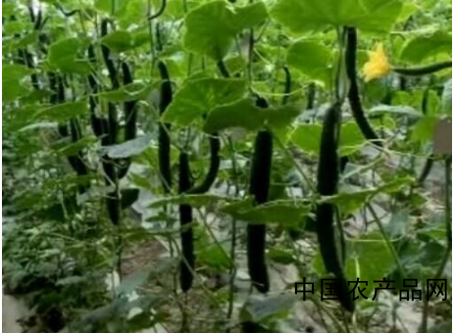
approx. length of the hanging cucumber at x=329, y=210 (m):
0.32
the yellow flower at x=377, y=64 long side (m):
0.06
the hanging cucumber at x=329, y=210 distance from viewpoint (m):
2.13
